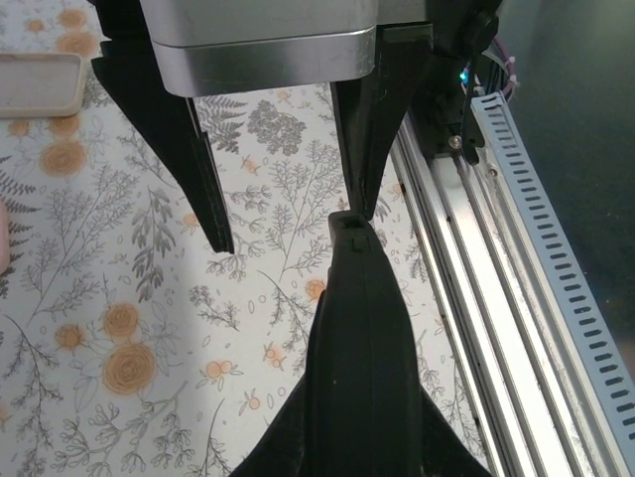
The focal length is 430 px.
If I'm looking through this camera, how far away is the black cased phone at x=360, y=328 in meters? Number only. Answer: 0.078
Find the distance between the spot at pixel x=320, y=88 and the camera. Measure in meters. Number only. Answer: 0.479
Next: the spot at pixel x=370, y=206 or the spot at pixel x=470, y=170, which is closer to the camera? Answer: spot at pixel x=370, y=206
